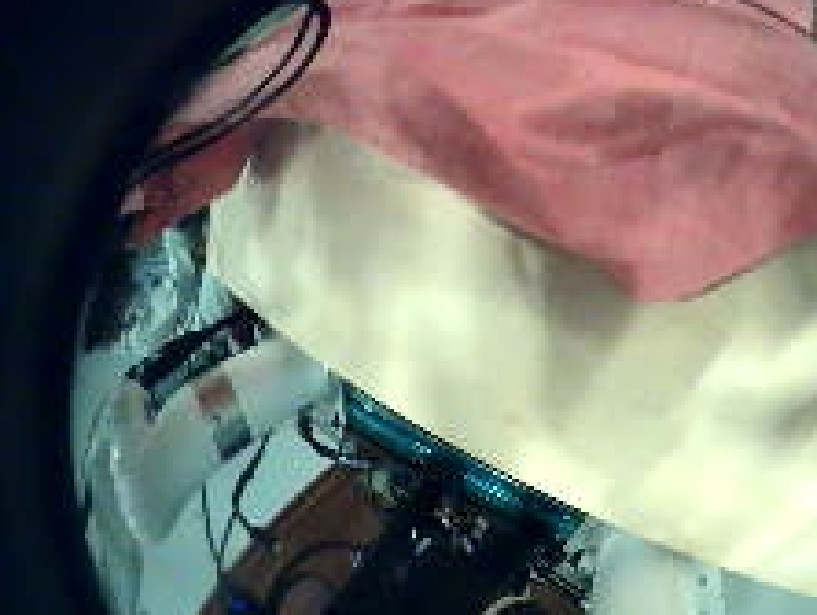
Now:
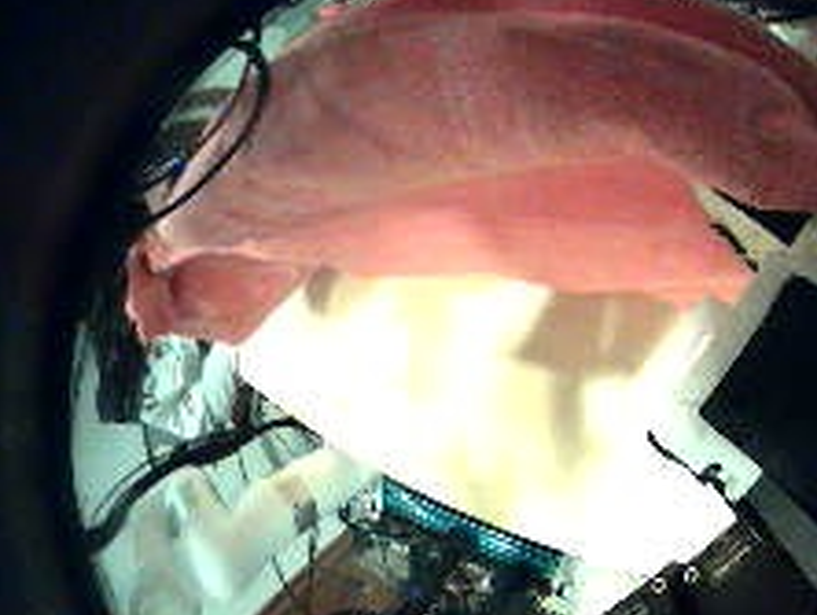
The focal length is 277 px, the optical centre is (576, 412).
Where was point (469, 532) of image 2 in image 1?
[452, 463]
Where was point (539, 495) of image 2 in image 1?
[562, 415]
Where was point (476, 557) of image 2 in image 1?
[468, 498]
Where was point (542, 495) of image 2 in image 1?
[569, 416]
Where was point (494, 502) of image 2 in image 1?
[480, 422]
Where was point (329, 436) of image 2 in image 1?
[274, 323]
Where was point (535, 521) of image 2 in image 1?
[550, 462]
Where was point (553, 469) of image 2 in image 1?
[599, 363]
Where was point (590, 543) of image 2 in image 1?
[643, 510]
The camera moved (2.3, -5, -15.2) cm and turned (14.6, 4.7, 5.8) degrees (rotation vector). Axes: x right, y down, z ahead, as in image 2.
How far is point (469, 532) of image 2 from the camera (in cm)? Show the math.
Same point in image 1: (452, 463)
Lens distortion: too large to triangulate
Depth by eye ≈ 39.3 cm
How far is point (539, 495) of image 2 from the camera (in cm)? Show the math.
Same point in image 1: (562, 415)
Lens distortion: small
With the camera's turn undone = (562, 415) rotated by (-14.6, -4.7, -5.8) degrees = (542, 490)
Parallax in y = 490 - 495 = -5 px, too small to triangulate
Depth by eye ≈ 30.5 cm
